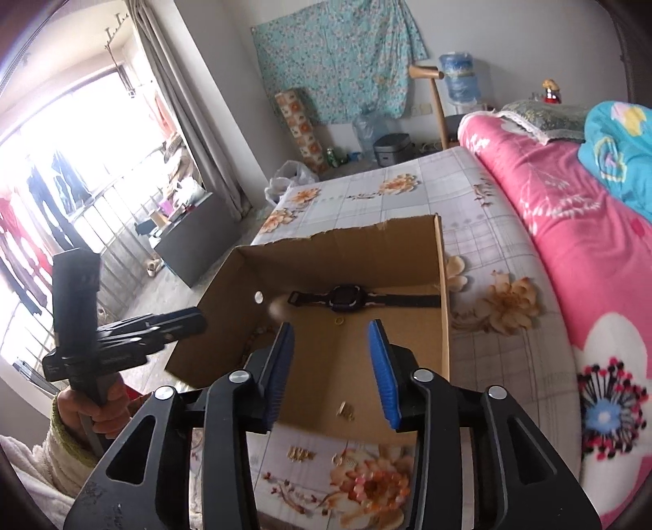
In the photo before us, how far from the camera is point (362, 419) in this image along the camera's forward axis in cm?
22.9

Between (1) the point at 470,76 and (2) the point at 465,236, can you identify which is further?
(1) the point at 470,76

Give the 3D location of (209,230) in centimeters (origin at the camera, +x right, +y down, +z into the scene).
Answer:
(-83.6, -25.7, 153.6)

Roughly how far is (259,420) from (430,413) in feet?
0.17

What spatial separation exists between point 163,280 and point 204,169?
3.351ft

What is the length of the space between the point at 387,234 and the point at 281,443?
0.28m

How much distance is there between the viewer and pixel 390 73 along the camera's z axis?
1406mm

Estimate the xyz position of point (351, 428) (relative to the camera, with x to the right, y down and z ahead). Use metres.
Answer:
(0.019, 0.170, 0.226)

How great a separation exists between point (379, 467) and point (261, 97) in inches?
89.91

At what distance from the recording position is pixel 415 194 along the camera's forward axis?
19.44 inches

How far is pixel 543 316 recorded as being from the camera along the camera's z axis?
0.652 feet

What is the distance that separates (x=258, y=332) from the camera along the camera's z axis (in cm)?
37.0

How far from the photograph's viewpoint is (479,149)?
52.0 centimetres

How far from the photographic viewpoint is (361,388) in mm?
256

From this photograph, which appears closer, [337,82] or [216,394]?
[216,394]

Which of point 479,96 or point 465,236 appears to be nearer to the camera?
point 465,236

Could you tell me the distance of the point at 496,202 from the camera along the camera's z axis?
1.166ft
